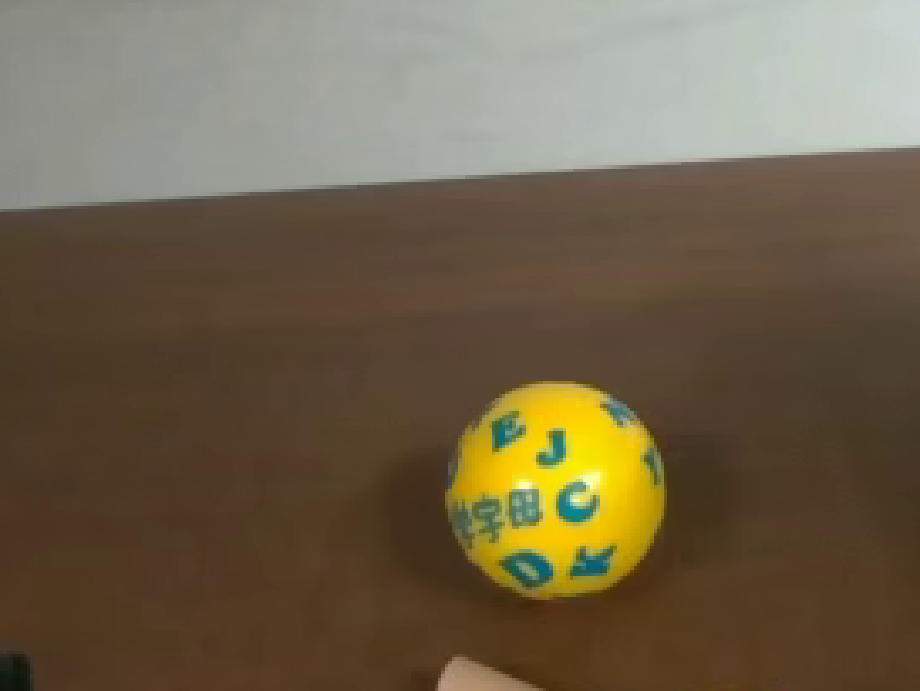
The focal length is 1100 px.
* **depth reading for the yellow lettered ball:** 13 inches
